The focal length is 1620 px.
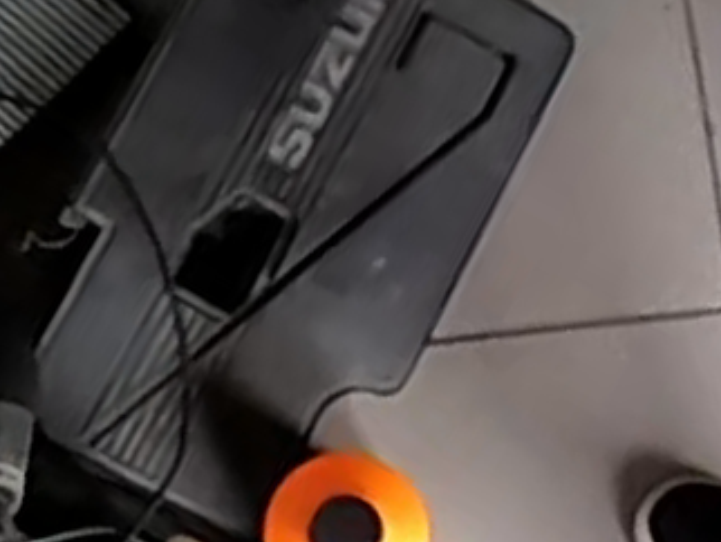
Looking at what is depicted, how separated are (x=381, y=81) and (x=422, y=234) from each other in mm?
125

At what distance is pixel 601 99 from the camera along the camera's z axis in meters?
1.364

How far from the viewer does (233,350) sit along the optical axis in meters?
1.214

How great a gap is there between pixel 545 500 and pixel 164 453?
309 mm

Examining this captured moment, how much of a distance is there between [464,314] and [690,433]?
0.692 feet

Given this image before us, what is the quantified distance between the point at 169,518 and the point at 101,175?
0.271 metres

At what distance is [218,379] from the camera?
1.208 meters

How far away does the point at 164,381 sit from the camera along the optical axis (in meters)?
1.199

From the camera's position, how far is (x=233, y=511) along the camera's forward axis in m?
1.211

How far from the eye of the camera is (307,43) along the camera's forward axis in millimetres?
1234

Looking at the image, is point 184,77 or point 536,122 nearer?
point 184,77

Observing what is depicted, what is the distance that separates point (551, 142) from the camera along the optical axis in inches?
52.70

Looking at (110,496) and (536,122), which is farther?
(536,122)

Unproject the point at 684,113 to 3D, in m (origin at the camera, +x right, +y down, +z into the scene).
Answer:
(0.271, -0.132, 1.373)

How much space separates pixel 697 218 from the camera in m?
1.357

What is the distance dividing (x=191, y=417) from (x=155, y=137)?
0.677ft

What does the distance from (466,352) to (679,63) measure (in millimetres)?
313

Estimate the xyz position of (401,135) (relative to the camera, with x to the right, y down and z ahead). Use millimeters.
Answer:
(32, -107, 1280)

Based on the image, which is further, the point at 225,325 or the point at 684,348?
the point at 684,348

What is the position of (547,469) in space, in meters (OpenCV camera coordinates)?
(0.150, 0.159, 1.305)

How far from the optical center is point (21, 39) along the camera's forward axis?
128.8 centimetres
